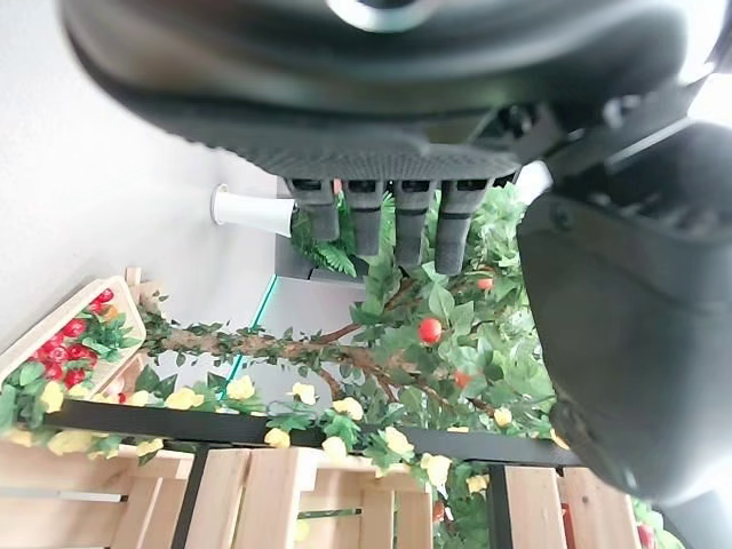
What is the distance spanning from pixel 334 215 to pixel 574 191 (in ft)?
0.343

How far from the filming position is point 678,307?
0.228 feet

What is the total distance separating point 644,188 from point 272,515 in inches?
16.41

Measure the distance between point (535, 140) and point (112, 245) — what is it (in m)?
1.437

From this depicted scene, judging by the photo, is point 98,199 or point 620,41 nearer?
point 620,41

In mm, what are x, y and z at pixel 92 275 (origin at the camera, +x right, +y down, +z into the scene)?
(-900, -39, 1081)

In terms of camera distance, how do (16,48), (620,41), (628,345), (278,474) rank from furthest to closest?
(16,48) > (278,474) > (628,345) > (620,41)

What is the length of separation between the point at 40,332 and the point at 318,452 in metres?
0.981

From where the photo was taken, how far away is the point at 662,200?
0.209 ft

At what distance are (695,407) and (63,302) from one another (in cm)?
132.7

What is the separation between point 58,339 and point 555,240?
1.397 m

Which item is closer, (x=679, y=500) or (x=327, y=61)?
(x=327, y=61)

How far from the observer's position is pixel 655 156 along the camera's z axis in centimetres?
6.4

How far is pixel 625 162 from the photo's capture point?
0.216ft

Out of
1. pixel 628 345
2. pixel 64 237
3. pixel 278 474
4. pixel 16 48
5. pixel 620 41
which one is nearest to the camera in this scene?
pixel 620 41

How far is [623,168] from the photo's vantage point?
0.217 feet

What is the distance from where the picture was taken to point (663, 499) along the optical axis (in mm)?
92

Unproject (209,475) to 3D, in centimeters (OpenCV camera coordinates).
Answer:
(-20.1, 21.9, 40.8)

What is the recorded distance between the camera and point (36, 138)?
82.7 centimetres

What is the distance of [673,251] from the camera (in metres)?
0.065

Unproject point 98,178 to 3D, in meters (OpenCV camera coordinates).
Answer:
(-0.857, -0.328, 1.054)

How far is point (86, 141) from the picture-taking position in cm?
98.6

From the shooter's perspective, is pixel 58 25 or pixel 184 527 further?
pixel 58 25
